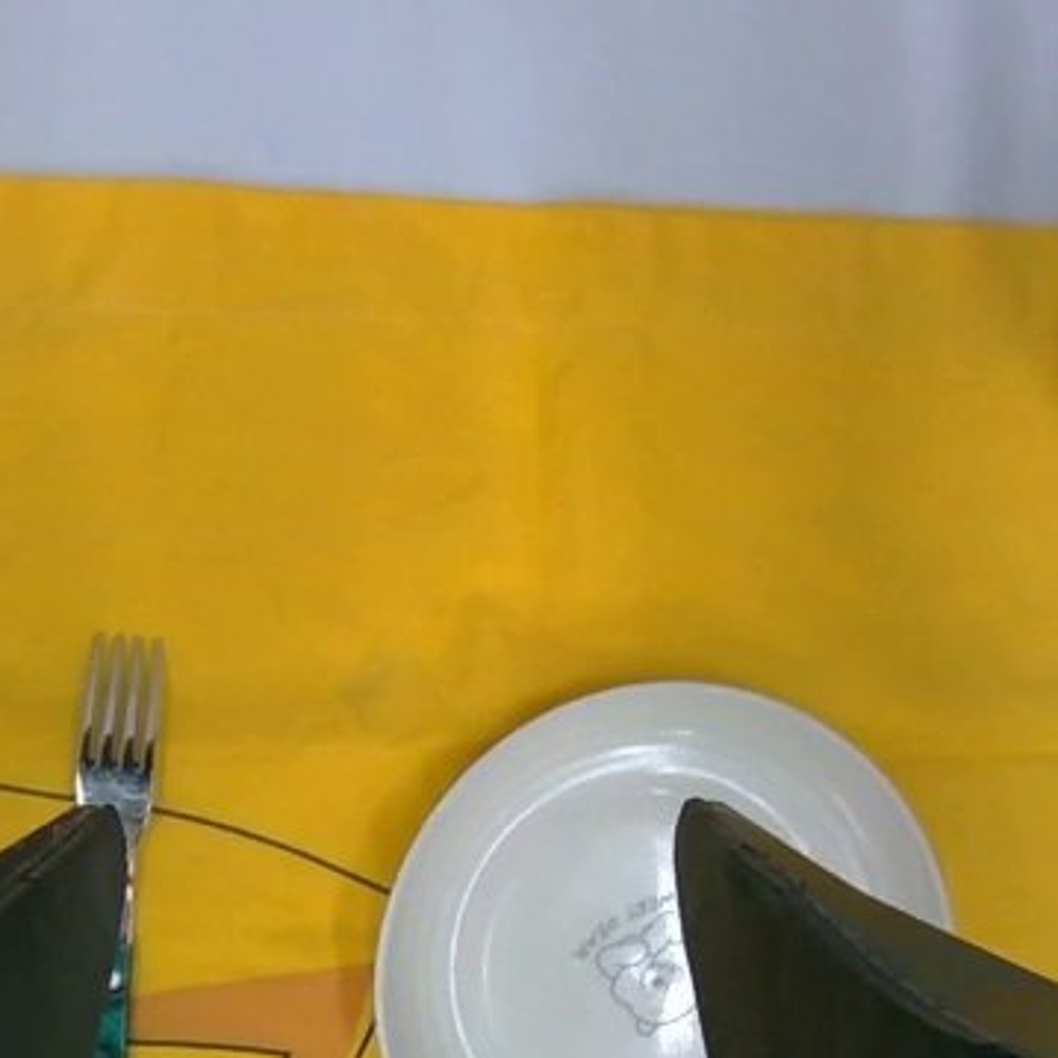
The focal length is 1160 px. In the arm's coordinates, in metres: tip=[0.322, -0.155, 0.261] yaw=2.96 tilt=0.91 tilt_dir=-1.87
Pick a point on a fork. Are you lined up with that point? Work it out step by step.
Fork: at (122, 711)
Where the gripper would land if lowered vertically: (299, 763)
Gap right in the image ≈ -0.058 m
Gap up in the image ≈ 0.017 m
Image right, in the arm's axes = (cos(yaw), sin(yaw)) = (cos(2.96), sin(2.96)) = (-0.984, 0.181)
Image up, in the arm's axes = (-sin(yaw), cos(yaw)) = (-0.181, -0.984)
Move = gap right · image right + gap up · image up = -0.058 · (-0.984, 0.181) + 0.017 · (-0.181, -0.984) = (0.054, -0.027) m
Goal = tip + move = (0.322, -0.155) + (0.054, -0.027) = (0.376, -0.182) m
Length of the move = √(0.054² + (-0.027)²) = 0.060 m
Lined up (within 0.02 m)? 0.060 ≥ 0.02, so no
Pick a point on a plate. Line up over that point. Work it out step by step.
Plate: at (534, 994)
Where the gripper would land if lowered vertically: (299, 763)
Gap right in the image ≈ 0.081 m
Gap up in the image ≈ -0.080 m
Image right, in the arm's axes = (cos(yaw), sin(yaw)) = (cos(2.96), sin(2.96)) = (-0.984, 0.181)
Image up, in the arm's axes = (-sin(yaw), cos(yaw)) = (-0.181, -0.984)
Move = gap right · image right + gap up · image up = 0.081 · (-0.984, 0.181) + (-0.080) · (-0.181, -0.984) = (-0.065, 0.093) m
Goal = tip + move = (0.322, -0.155) + (-0.065, 0.093) = (0.257, -0.062) m
Length of the move = √((-0.065)² + 0.093²) = 0.113 m
Lined up already (within 0.02 m)? 0.113 ≥ 0.02, so no
